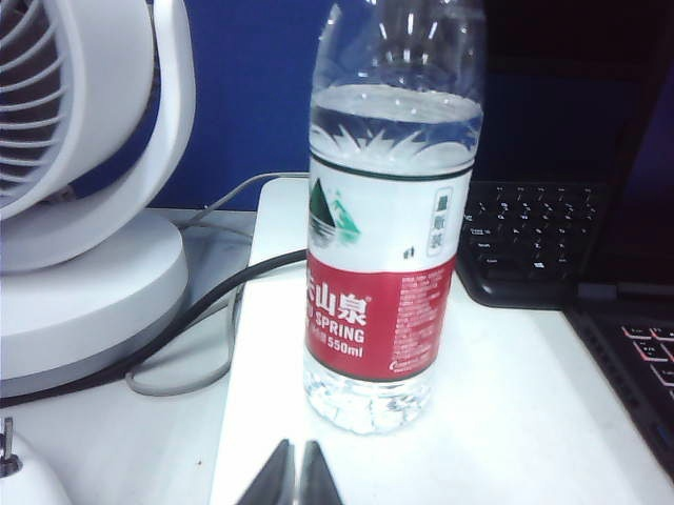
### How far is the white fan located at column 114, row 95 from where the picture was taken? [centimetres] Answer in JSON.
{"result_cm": 26.2}

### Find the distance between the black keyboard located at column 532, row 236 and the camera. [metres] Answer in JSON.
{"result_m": 0.365}

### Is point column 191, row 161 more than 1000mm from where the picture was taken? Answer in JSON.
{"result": false}

